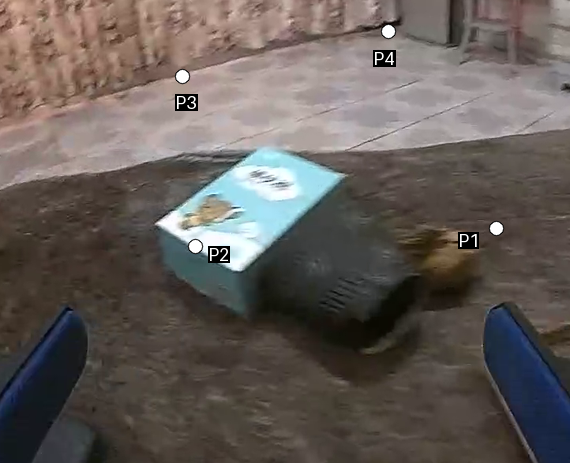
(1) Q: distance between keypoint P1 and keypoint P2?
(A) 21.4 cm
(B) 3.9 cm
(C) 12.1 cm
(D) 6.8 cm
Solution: A
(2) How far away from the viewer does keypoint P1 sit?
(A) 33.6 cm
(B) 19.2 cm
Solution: A
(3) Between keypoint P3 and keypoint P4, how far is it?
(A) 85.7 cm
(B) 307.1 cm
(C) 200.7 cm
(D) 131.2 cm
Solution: D
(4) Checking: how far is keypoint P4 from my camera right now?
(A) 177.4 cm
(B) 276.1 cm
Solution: B
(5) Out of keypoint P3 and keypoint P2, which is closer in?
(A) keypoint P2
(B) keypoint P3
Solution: A
